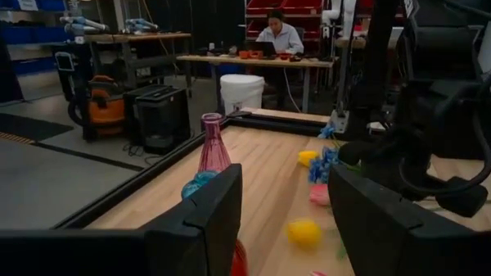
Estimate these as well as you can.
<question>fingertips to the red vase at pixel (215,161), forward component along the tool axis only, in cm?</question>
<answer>30.1 centimeters.</answer>
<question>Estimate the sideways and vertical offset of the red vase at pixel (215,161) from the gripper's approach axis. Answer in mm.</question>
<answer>Left 91 millimeters, down 143 millimeters.</answer>
